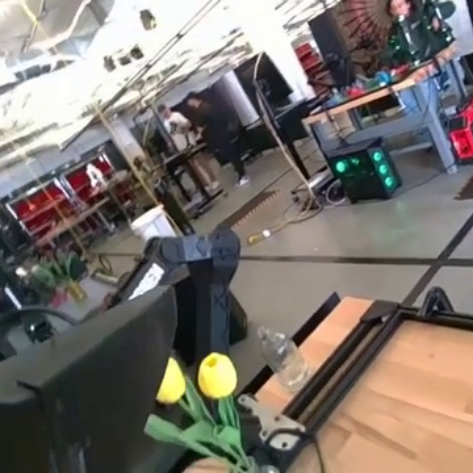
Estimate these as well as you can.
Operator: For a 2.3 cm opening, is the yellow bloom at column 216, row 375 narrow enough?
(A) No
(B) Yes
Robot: A
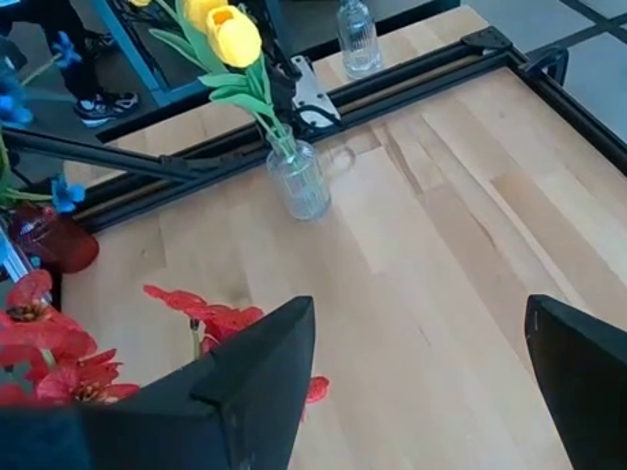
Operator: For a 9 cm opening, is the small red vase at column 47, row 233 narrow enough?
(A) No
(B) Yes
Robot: B
